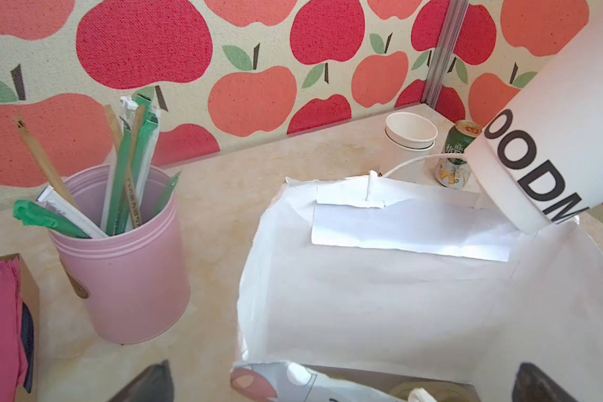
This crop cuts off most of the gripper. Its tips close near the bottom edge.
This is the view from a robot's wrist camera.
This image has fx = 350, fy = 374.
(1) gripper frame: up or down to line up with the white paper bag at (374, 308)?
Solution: down
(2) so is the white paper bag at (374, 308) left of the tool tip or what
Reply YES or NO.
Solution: NO
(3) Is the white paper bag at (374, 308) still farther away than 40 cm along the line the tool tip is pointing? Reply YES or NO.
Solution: NO
